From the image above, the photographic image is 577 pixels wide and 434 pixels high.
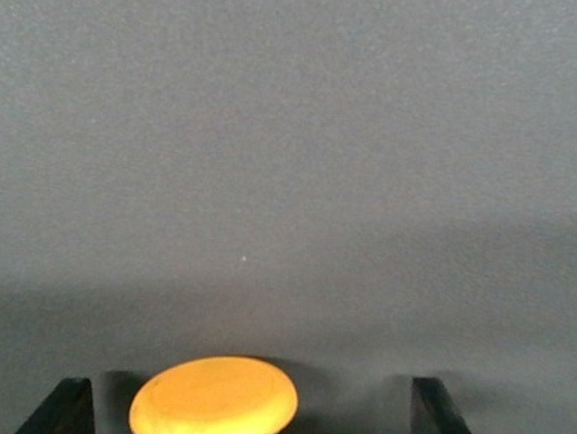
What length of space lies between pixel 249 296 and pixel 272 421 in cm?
3.4

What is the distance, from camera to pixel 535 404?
0.518ft

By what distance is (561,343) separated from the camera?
6.09 inches

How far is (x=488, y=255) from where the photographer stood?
0.494 ft

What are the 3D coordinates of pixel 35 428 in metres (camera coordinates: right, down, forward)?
(-0.055, 0.046, 0.125)

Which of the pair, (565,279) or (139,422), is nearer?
(139,422)

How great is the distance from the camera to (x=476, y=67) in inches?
5.58

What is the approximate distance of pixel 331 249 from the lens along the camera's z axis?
0.494 ft

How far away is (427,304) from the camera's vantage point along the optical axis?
15.3 cm

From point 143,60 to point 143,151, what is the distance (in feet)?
0.07

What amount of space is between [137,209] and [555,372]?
119 millimetres

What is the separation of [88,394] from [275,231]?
64mm

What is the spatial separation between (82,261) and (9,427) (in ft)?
0.17

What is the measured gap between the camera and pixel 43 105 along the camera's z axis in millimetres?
144

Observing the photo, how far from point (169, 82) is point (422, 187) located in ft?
0.23

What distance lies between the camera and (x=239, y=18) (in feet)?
0.46

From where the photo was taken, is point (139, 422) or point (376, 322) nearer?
point (139, 422)

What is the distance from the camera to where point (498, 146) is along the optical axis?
5.72 inches

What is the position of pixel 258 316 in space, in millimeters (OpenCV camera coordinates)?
(-8, 26, 154)

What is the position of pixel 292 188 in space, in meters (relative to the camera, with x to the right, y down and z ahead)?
(0.001, -0.007, 0.148)

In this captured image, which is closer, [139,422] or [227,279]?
[139,422]
